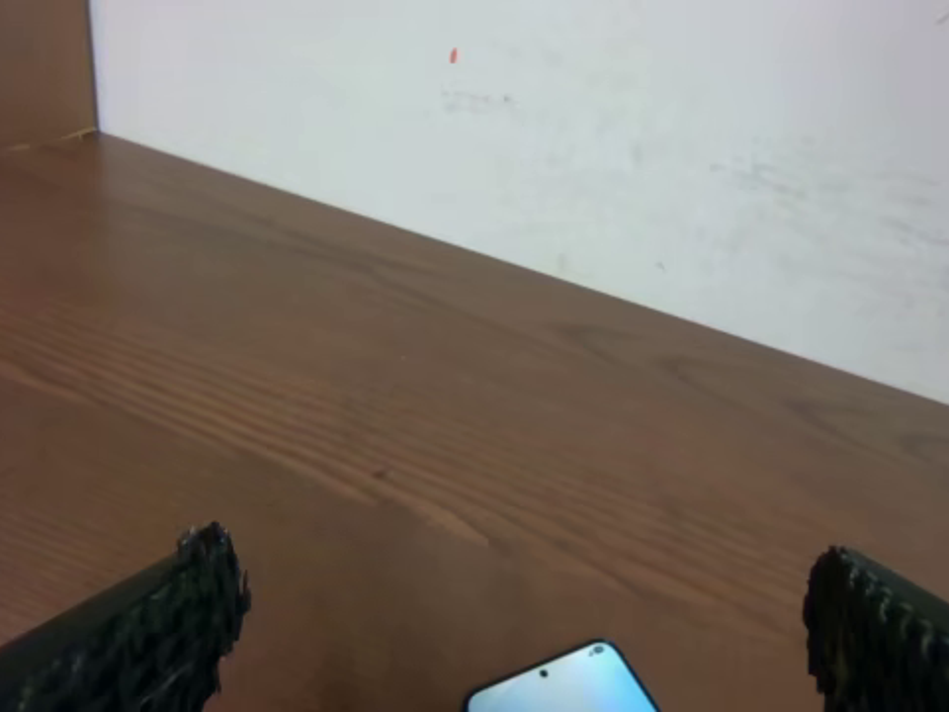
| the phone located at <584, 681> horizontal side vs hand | right |
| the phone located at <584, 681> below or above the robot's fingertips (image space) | below |
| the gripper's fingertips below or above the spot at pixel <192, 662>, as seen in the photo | above |
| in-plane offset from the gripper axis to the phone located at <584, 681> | 1.0 in to the right, 6.3 in down |
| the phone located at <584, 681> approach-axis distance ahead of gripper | 4.1 in |
